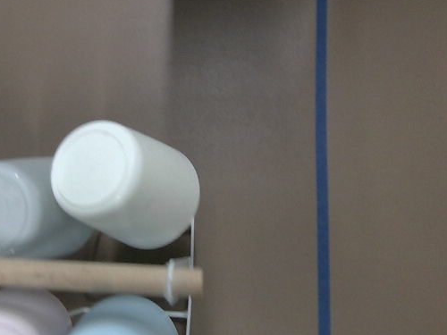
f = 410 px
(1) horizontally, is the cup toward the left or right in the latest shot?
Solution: left
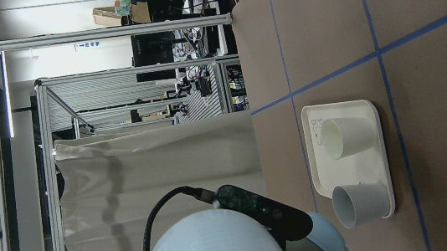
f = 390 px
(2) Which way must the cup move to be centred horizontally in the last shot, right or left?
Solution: left
